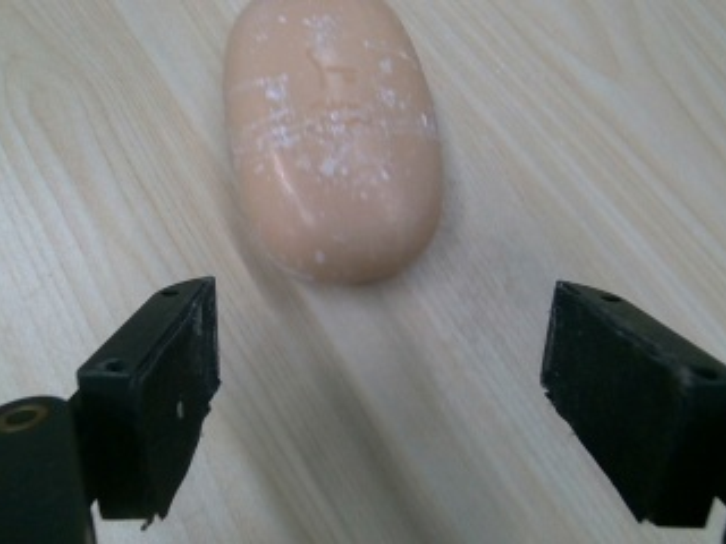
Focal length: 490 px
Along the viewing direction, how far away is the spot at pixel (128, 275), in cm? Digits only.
13.9

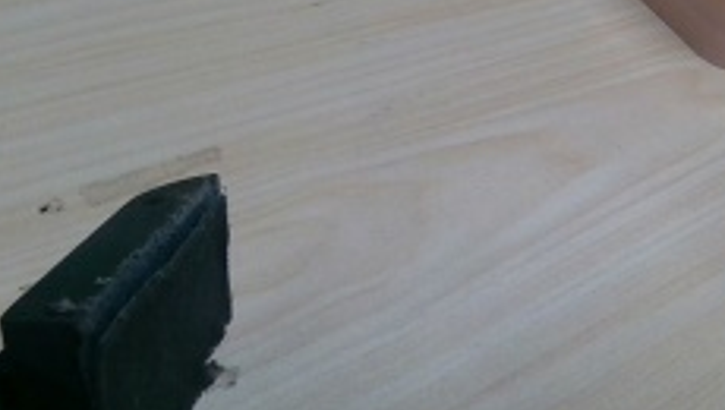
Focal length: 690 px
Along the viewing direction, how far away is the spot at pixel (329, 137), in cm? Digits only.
22.0

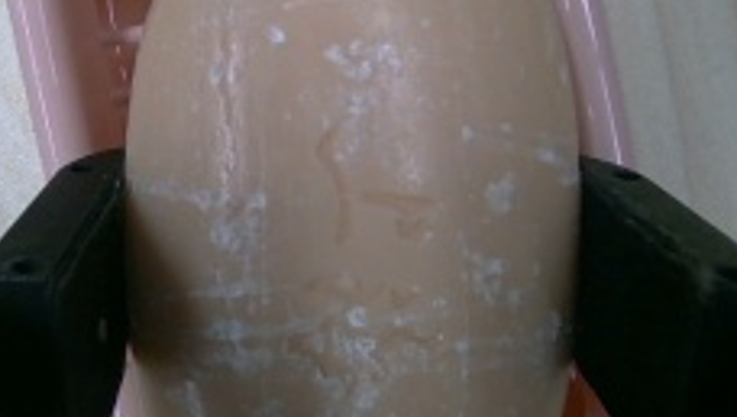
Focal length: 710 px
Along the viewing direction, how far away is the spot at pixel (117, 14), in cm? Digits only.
10.3

